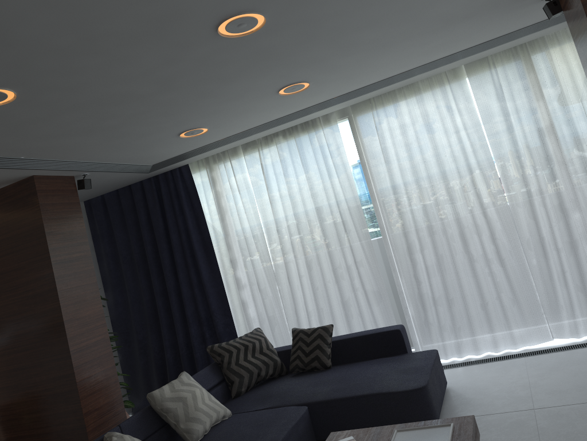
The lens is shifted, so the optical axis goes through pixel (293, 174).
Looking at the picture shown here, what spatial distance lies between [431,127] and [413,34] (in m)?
1.48

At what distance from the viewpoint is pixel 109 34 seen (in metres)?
2.29

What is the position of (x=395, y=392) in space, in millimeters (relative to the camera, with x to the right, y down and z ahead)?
(686, 1453, 3393)

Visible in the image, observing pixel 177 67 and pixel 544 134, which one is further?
pixel 544 134

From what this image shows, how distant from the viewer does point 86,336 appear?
4.35 m

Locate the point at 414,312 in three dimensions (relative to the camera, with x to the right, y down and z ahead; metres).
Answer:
(1.14, 1.29, 4.77)

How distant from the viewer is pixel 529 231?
4.45 metres

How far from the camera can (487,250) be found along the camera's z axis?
4546mm

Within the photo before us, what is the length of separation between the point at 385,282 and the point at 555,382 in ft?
5.84

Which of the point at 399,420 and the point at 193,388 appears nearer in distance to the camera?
the point at 399,420

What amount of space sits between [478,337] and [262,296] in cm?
216

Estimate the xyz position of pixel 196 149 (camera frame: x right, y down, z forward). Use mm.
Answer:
(-963, -260, 5019)

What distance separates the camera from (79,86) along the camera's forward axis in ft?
9.10

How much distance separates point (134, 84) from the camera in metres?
2.95

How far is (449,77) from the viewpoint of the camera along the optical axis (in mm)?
4688

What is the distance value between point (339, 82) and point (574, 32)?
1.66 meters

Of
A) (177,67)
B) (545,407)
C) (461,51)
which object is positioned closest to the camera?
(177,67)

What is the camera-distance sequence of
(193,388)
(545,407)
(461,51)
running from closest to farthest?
(545,407), (193,388), (461,51)

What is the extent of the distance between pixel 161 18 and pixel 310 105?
239 cm

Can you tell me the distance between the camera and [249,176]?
550 cm

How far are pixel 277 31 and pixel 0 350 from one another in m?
3.79

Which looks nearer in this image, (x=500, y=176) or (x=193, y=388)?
(x=193, y=388)

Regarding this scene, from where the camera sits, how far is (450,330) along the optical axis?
4.67 meters
